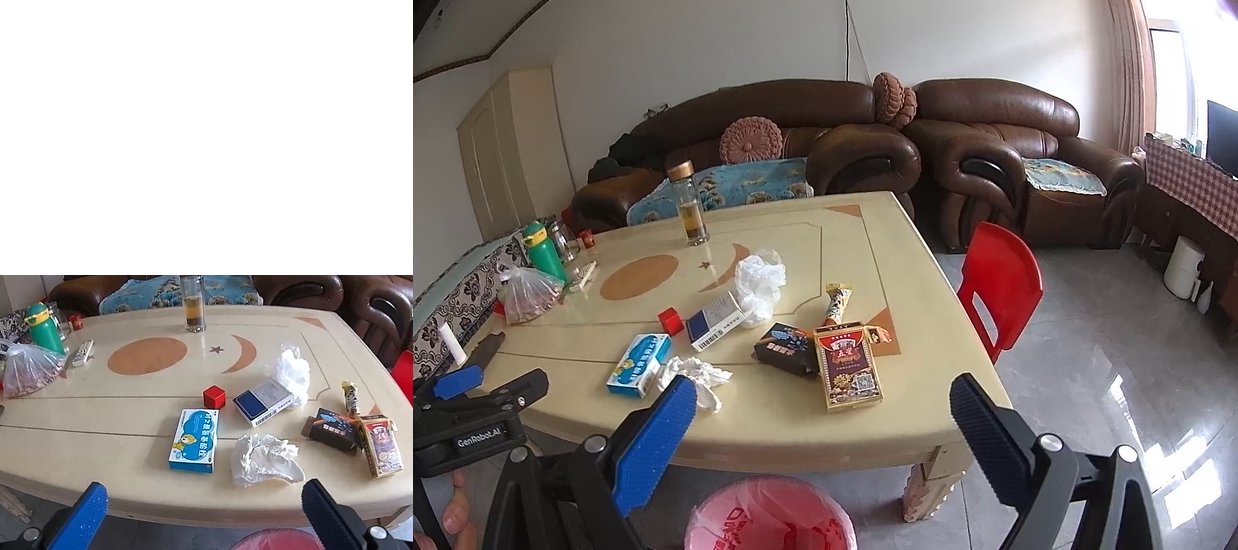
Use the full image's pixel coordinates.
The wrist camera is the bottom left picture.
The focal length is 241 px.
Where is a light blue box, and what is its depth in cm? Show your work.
Location: (195, 440)
Edge pixels: (174, 437), (216, 442)
Size in the image = √((216 - 174)² + (442 - 437)²) = 42 px
True size ≈ 6.2 cm
Depth = focal length · true size / size in the image = 241 · 6.2 / 42 = 35.6 cm
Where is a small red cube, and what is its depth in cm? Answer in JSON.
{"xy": [214, 396], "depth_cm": 40.3}
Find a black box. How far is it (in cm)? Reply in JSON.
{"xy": [332, 428], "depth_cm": 33.5}
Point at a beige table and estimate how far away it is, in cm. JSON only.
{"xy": [89, 447], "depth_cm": 37.4}
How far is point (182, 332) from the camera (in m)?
0.676
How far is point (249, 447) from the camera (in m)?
0.306
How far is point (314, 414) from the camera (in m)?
0.399
